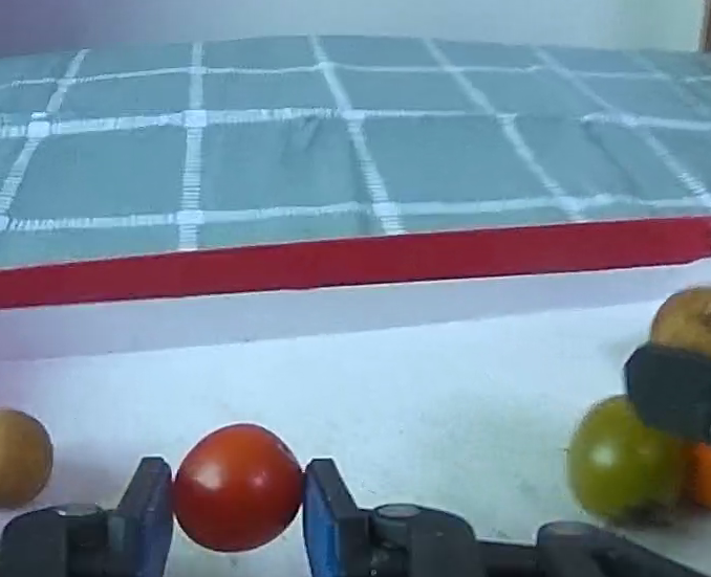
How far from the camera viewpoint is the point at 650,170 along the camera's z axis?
0.421 m

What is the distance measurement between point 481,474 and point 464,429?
19 mm

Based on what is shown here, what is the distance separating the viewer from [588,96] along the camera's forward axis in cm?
51.5

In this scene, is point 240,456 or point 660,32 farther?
point 660,32

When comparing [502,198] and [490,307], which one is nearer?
[490,307]

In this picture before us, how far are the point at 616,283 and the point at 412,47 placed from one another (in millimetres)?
349

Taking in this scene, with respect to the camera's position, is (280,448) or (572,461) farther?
(572,461)

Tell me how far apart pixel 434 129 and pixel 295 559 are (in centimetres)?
30.6

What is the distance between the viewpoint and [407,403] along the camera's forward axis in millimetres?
248

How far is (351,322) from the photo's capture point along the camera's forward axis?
273mm

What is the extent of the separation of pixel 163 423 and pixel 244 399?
0.027 meters

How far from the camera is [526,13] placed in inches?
41.64

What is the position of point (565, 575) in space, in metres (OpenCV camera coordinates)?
(0.026, 0.034, 0.086)

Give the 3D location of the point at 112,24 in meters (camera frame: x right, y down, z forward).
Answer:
(-0.365, -0.410, 1.114)

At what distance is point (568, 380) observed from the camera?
262 millimetres

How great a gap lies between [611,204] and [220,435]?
0.292 m

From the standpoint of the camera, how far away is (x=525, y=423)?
24.3cm

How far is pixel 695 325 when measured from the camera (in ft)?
0.548

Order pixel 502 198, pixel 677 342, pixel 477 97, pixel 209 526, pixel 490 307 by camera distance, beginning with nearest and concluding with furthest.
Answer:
1. pixel 209 526
2. pixel 677 342
3. pixel 490 307
4. pixel 502 198
5. pixel 477 97

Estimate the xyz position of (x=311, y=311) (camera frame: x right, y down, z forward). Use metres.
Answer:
(-0.015, 0.008, 0.268)

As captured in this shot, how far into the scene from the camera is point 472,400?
0.822 ft

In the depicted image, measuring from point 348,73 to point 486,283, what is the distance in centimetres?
28.7

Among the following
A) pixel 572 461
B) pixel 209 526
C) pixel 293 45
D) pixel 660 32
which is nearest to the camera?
pixel 209 526
